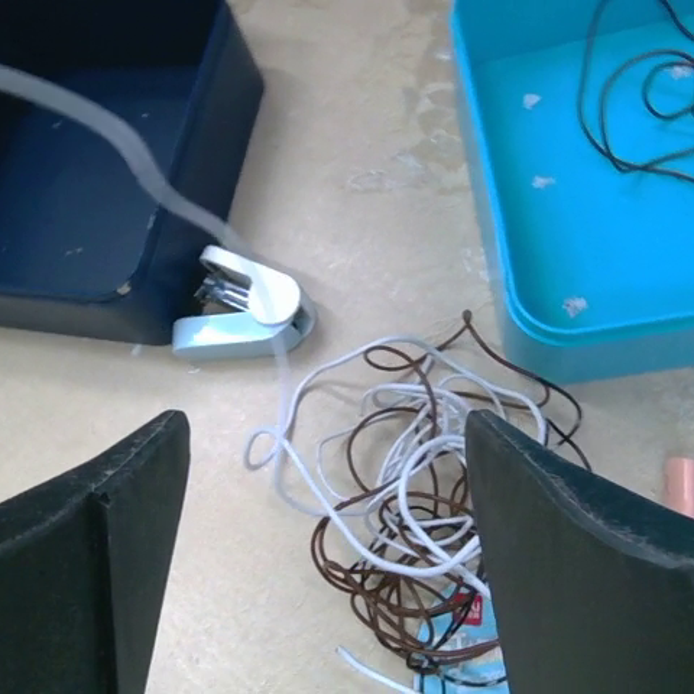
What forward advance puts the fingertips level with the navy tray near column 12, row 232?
Estimated 21.5cm.

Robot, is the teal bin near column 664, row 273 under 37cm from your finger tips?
Yes

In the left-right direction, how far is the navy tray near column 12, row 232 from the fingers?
I'd say 19.3cm to the left.

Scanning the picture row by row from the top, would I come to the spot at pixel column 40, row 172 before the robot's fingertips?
Yes.

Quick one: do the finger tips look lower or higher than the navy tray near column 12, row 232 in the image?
In the image, the finger tips appear lower than the navy tray near column 12, row 232.

